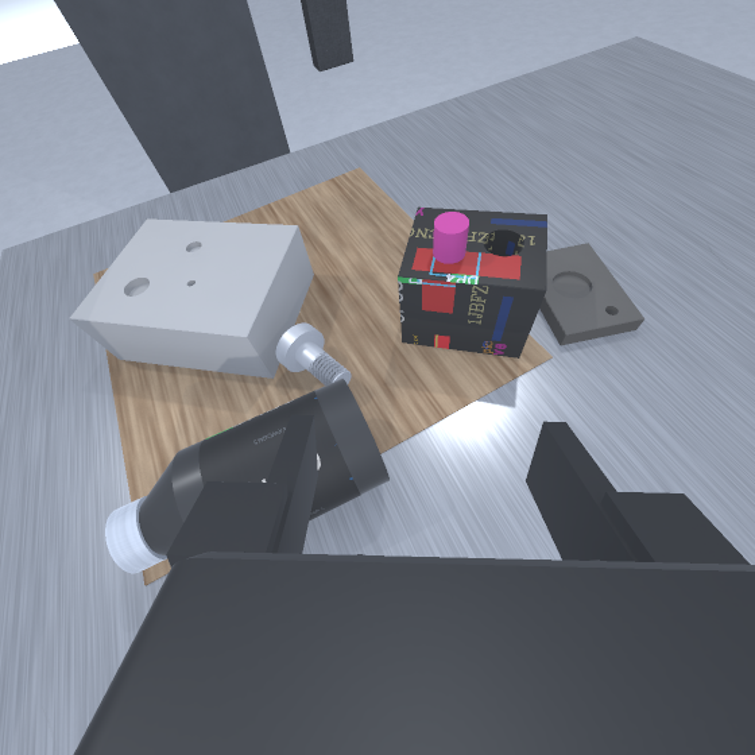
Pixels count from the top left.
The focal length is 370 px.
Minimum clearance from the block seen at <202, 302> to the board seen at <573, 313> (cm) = 15
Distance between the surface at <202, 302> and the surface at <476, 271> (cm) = 16
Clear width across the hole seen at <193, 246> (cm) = 1
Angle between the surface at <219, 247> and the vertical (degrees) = 90
